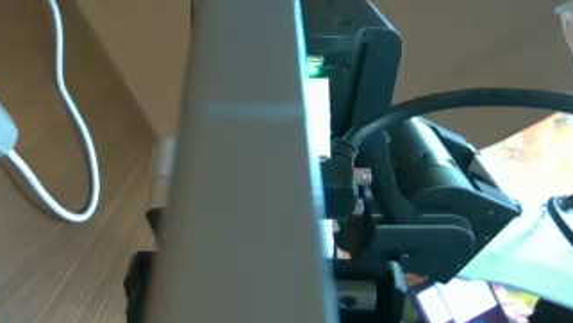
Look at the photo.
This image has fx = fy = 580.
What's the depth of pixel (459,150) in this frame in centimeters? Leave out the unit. 32.9
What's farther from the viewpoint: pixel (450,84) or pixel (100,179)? pixel (450,84)
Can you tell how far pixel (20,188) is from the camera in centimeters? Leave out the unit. 52.9
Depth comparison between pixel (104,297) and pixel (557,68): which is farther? pixel (557,68)
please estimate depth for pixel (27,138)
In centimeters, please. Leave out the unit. 57.8
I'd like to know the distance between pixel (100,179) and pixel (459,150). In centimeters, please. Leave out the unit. 48.7
